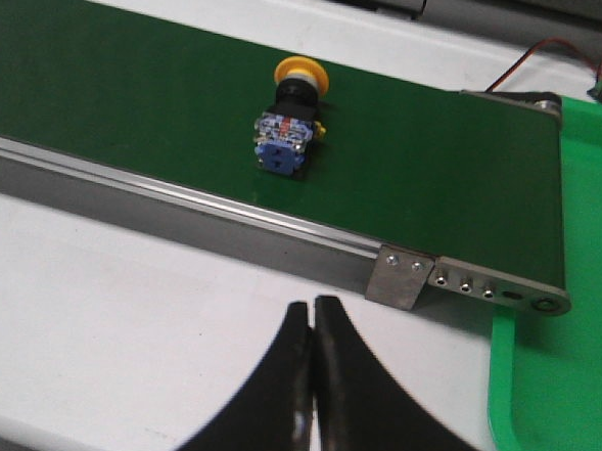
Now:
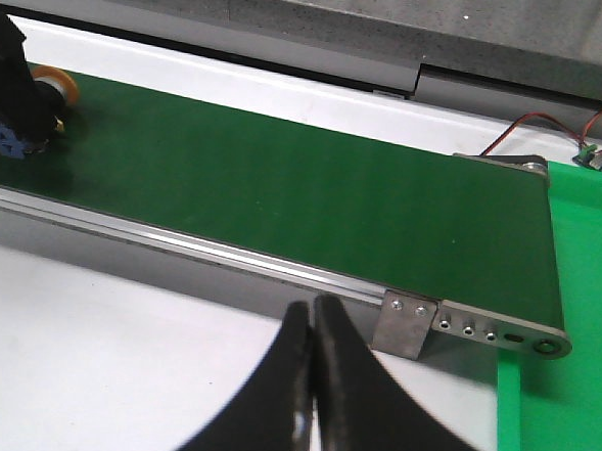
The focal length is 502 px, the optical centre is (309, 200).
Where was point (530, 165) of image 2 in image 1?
[544, 103]
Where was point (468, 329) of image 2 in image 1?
[465, 286]
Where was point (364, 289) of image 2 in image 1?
[358, 243]
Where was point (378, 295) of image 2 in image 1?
[373, 249]
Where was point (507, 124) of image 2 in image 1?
[521, 51]
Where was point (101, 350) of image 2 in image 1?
[87, 299]
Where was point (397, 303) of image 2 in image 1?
[392, 258]
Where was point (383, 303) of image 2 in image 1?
[378, 257]
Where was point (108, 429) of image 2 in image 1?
[97, 379]
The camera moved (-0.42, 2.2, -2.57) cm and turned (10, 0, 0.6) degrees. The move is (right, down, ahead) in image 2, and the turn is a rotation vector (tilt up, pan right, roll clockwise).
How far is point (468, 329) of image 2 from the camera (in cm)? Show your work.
In image 1: (465, 286)
Lens distortion: small
Without the rotation = (465, 286) rotated by (-10, 0, -0.6) degrees = (474, 378)
Shift in y = 378 - 329 = 49 px
Pixels from centre = 378 - 200 = 178 px
Depth = (focal length × move down - pixels from centre × move ahead) / shift = (502 × 2.2 - 178 × (-2.57)) / 49 = (1104.4 - (-457.46)) / 49 = 1561.86 / 49 = 31.9 cm
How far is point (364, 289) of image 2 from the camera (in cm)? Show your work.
In image 1: (358, 243)
Lens distortion: small
Without the rotation = (358, 243) rotated by (-10, 0, -0.6) degrees = (360, 333)
Shift in y = 333 - 289 = 44 px
Pixels from centre = 333 - 200 = 133 px
Depth = (focal length × move down - pixels from centre × move ahead) / shift = (502 × 2.2 - 133 × (-2.57)) / 44 = (1104.4 - (-341.81)) / 44 = 1446.21 / 44 = 32.9 cm
